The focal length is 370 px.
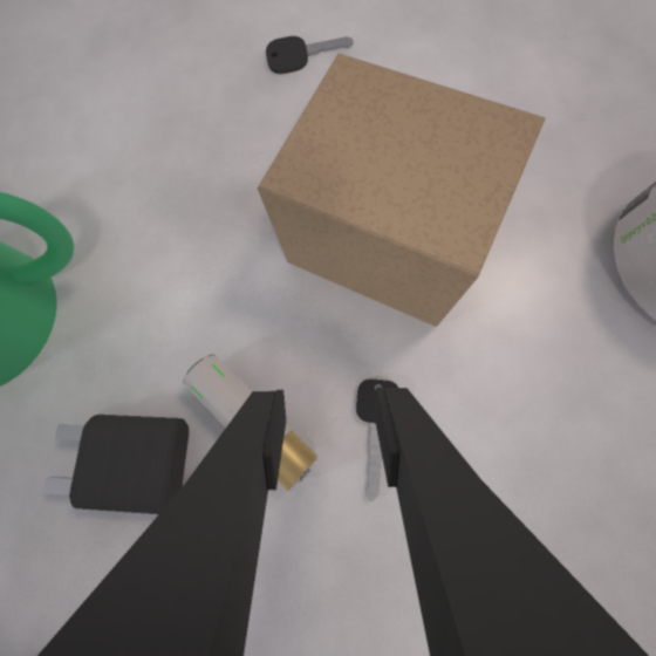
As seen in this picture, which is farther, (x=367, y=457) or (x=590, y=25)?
(x=590, y=25)

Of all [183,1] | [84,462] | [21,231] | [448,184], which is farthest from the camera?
[183,1]

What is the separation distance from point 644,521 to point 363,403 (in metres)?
0.120

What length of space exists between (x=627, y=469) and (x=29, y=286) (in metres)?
0.277

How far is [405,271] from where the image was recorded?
0.434ft

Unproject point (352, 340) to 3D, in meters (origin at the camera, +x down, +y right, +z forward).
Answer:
(0.006, 0.011, 0.173)

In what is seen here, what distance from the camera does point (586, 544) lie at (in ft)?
0.476

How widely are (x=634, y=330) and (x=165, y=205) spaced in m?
0.239

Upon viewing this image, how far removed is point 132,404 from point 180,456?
3.7 cm

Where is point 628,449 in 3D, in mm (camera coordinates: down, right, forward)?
(51, 125, 153)

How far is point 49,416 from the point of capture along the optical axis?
6.84 inches

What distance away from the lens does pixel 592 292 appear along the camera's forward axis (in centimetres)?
17.1

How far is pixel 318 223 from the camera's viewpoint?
0.130 meters

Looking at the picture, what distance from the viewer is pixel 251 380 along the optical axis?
17.1 cm

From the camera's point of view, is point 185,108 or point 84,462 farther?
point 185,108

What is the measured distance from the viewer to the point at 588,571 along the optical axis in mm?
143

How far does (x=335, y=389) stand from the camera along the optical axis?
0.168 metres
